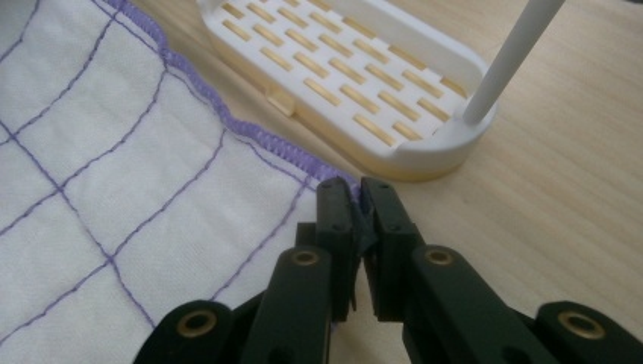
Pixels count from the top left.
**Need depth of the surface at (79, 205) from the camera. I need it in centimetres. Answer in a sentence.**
The camera sees the surface at (79, 205) at a depth of 14.9 centimetres.

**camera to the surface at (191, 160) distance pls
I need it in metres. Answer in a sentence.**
The distance between the lens and the surface at (191, 160) is 0.157 metres.

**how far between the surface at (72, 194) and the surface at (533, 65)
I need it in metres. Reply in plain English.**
Straight-line distance, the surface at (72, 194) to the surface at (533, 65): 0.238 metres.

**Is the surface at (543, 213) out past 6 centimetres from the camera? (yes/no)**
Yes.

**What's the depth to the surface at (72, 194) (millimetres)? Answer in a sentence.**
From the viewpoint of this photo, the surface at (72, 194) is 152 millimetres away.

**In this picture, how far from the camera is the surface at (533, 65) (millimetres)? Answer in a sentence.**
Looking through the camera, the surface at (533, 65) is about 173 millimetres away.

